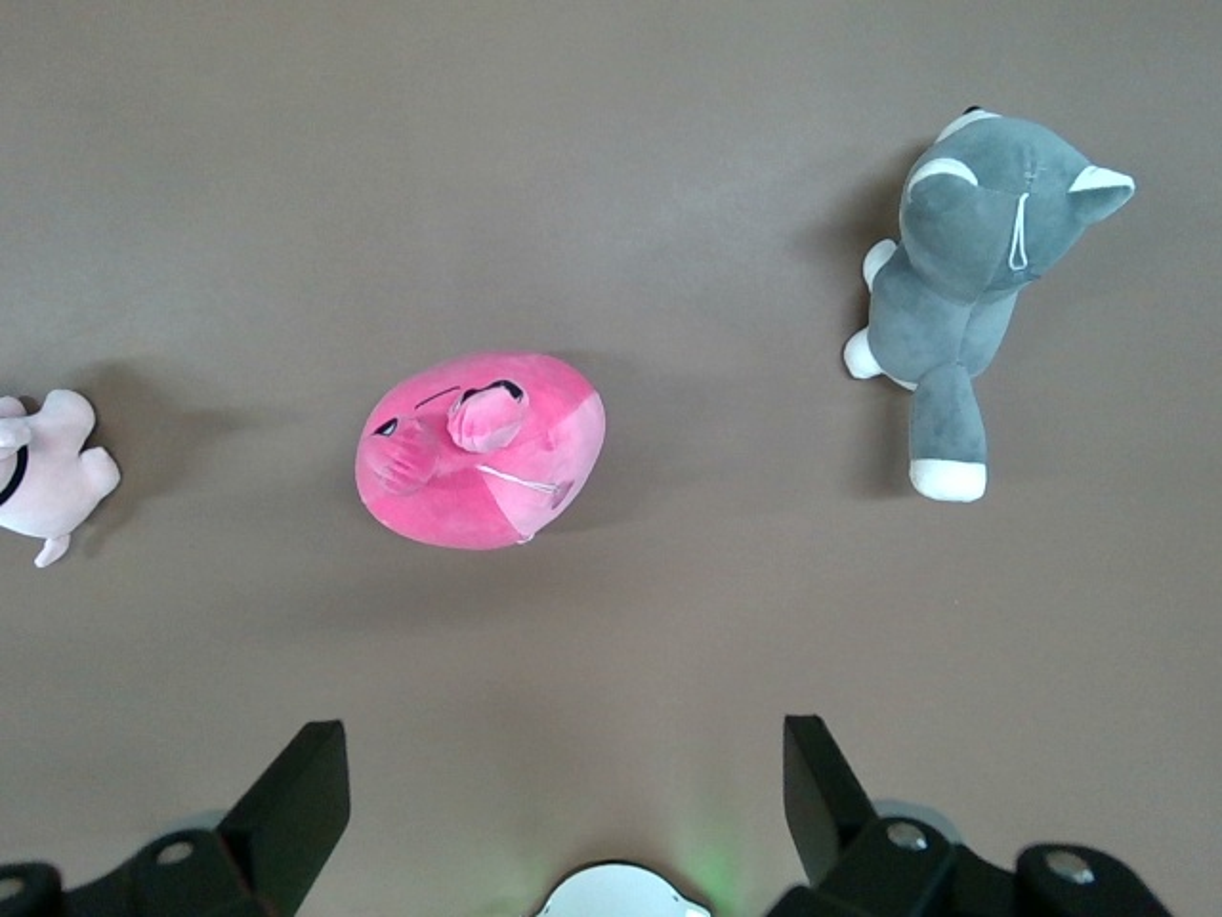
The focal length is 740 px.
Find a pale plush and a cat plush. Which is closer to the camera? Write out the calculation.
Pale plush: at (46, 480), depth ≈ 57.9 cm
Cat plush: at (974, 289), depth ≈ 49.7 cm
Comparison: 49.7 < 57.9
Closer to the camera: cat plush
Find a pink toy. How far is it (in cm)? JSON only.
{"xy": [480, 451], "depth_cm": 45.5}
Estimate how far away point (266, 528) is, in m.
0.652
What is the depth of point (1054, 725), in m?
0.684
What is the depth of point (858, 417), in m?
0.631
